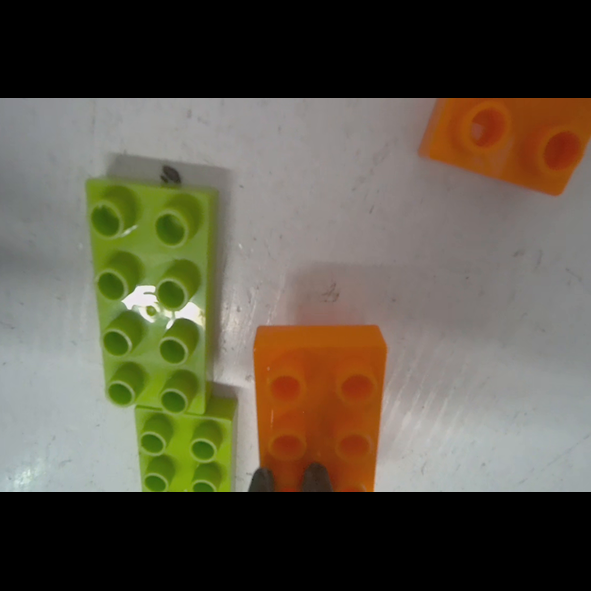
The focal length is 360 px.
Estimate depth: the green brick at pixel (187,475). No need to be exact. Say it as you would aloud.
twelve centimetres
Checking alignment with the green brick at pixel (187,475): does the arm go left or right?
left
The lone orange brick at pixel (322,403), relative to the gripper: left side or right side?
right
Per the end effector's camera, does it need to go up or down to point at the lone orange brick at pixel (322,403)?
up
